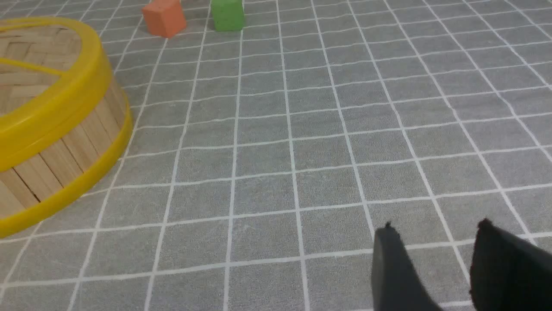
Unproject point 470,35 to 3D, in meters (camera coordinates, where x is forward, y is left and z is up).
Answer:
(0.440, -0.217, 0.138)

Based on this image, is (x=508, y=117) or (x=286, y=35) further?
(x=286, y=35)

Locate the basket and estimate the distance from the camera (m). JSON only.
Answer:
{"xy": [65, 146], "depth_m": 0.299}

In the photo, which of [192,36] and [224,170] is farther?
[192,36]

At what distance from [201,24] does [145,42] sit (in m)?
0.078

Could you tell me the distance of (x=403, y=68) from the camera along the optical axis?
407mm

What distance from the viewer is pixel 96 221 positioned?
0.992 ft

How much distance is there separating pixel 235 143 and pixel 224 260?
0.119 metres

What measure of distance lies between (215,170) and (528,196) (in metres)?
0.235

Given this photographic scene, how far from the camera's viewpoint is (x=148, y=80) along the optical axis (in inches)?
17.37

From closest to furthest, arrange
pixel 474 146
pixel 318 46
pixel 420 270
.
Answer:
pixel 420 270, pixel 474 146, pixel 318 46

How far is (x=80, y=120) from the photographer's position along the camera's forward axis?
30.7 centimetres

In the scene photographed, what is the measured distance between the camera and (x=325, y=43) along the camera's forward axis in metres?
0.461

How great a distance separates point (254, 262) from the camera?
0.861 ft

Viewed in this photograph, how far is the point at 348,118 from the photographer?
0.359 metres

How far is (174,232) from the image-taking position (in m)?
0.287

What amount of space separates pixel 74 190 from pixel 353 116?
247 mm

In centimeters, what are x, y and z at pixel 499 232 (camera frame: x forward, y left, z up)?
(10.9, -6.2, -2.1)
